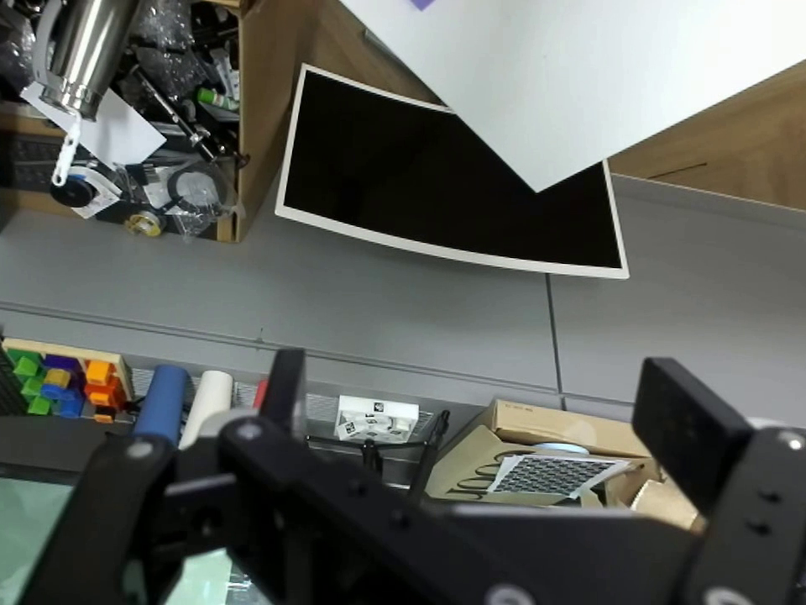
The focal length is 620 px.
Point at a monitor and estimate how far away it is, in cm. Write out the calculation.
Location: (438, 185)
Edges: (287, 138), (621, 236)
Apparent size = √((621 - 287)² + (236 - 138)²) = 348 px
True size ≈ 73.0 cm
Distance from the camera = focal length · true size / apparent size = 620 · 73.0 / 348 = 130.1 cm
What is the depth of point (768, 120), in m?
1.517
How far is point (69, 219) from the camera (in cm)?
126.0
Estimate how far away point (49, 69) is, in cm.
88.5
